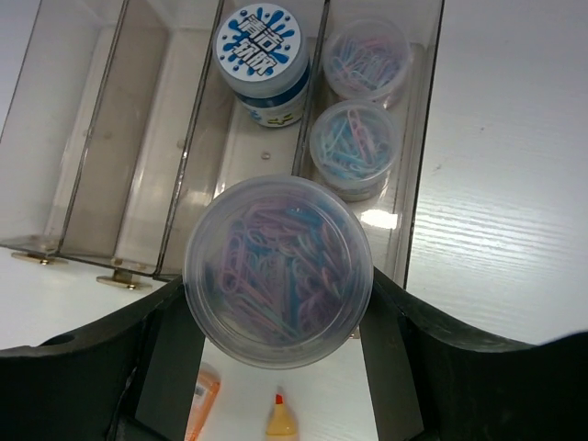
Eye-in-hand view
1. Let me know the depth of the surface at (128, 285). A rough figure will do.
~257 mm
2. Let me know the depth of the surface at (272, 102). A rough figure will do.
~260 mm
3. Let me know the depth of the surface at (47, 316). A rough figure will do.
~313 mm
